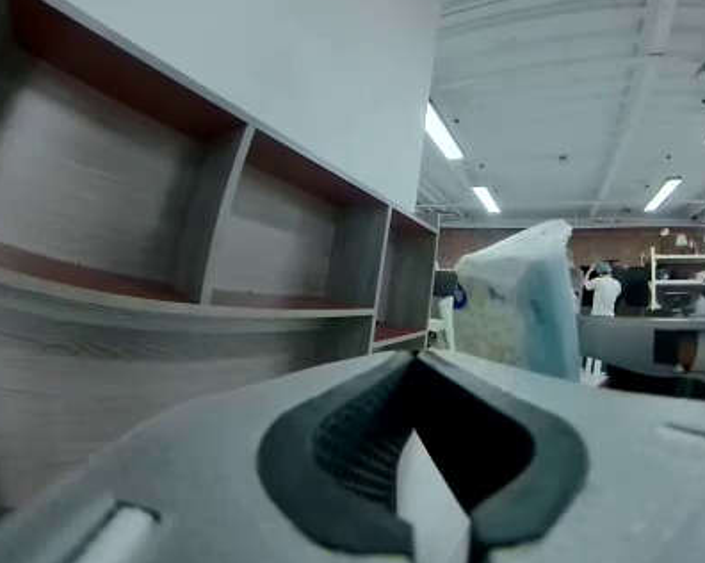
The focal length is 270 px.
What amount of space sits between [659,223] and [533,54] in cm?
439.6

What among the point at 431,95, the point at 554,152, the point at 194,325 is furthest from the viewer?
the point at 554,152

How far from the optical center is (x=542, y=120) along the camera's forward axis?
1.933 metres

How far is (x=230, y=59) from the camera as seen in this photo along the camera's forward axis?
33.7 cm

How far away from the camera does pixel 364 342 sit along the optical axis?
51.8cm

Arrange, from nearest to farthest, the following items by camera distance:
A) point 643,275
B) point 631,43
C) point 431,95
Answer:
point 631,43 < point 431,95 < point 643,275

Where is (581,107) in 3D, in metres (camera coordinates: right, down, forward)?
(2.085, -1.567, 1.565)

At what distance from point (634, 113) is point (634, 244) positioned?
11.424 ft

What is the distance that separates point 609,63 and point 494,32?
907 mm

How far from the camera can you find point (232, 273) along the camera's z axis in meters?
0.432

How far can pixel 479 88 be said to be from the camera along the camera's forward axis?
1779 millimetres

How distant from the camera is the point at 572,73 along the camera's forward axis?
124.8 cm

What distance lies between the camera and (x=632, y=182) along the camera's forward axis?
7.889 feet

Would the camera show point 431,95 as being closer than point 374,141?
No

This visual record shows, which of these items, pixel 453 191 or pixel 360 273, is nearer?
pixel 360 273

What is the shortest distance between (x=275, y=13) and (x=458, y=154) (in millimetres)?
2413

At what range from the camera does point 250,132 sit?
27.8 cm

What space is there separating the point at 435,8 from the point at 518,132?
80.92 inches

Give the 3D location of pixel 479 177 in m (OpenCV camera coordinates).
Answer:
(1.904, -1.559, 3.538)

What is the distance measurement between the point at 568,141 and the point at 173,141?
3465mm

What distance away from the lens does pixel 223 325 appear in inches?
16.89

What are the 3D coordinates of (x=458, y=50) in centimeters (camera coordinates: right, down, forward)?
(72.3, -172.3, 143.7)

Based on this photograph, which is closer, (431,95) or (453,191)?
(431,95)
